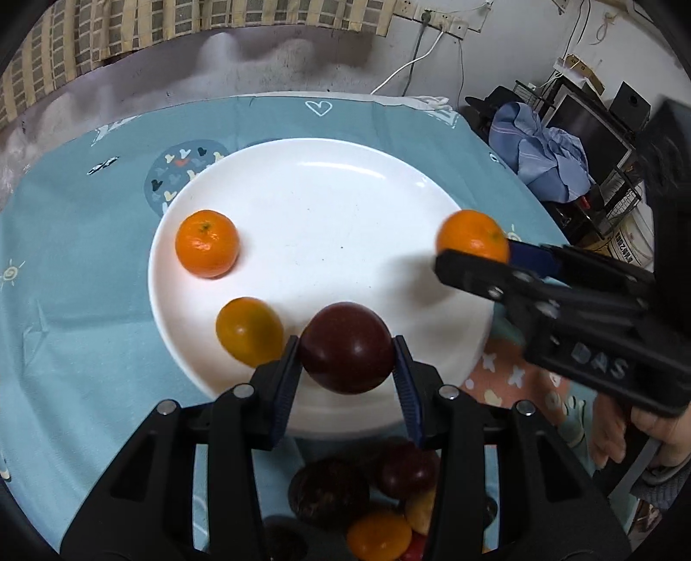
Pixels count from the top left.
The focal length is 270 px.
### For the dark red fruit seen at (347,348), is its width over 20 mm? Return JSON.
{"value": true}

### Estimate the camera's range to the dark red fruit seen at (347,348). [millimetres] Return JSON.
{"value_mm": 100}

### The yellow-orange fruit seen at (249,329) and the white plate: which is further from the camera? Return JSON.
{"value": "white plate"}

